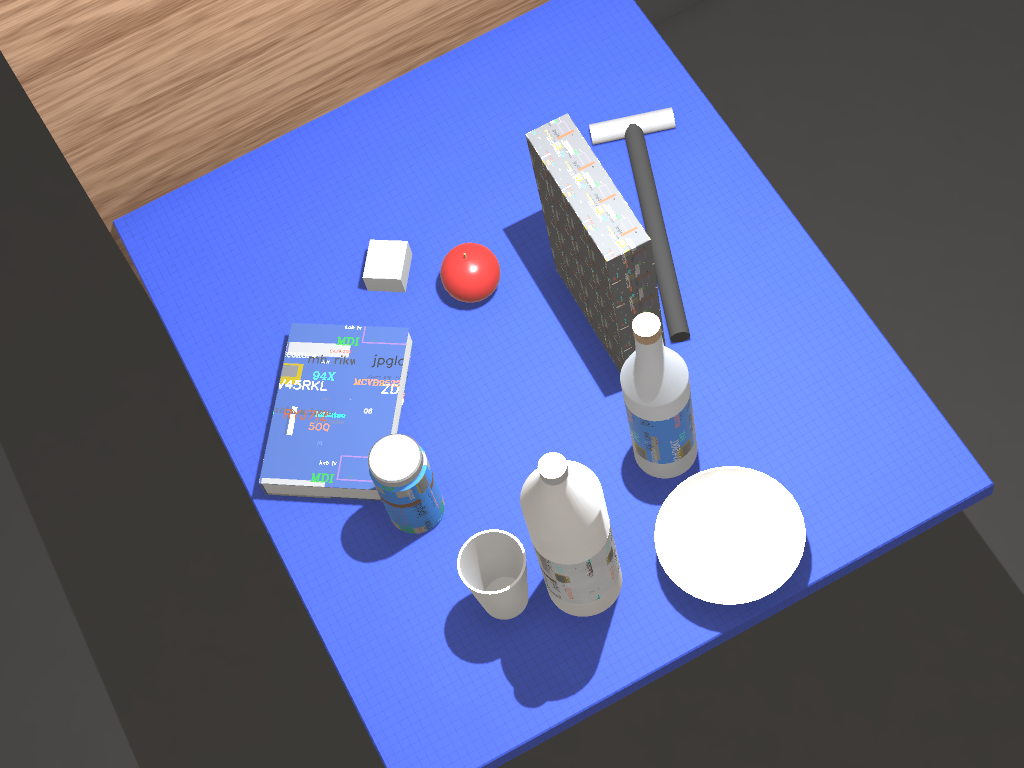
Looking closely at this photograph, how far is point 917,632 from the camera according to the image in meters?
2.778

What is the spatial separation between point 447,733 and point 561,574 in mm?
233

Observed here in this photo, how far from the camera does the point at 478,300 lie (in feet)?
7.771

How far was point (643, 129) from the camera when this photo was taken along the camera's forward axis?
2464 mm

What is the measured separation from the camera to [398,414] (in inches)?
91.57

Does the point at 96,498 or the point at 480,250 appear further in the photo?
the point at 96,498

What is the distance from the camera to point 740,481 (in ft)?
7.200

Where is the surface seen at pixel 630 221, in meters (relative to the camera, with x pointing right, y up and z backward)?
(0.130, 0.178, -2.070)

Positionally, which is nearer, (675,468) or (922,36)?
(675,468)

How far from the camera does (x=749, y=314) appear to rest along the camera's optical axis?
2.333 metres

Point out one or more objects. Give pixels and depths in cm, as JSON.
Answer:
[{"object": "jar", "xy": [406, 483], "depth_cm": 213.9}, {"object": "box", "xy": [593, 236], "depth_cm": 206.8}]

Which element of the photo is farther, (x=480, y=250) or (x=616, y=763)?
(x=616, y=763)

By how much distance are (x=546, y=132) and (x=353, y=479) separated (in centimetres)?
47.6

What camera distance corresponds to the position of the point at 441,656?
217.7 cm

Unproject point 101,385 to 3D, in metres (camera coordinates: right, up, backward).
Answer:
(-0.689, -0.003, -3.178)

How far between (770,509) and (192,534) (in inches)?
45.90

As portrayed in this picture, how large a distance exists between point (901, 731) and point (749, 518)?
2.225 ft

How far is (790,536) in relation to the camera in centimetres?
216.2
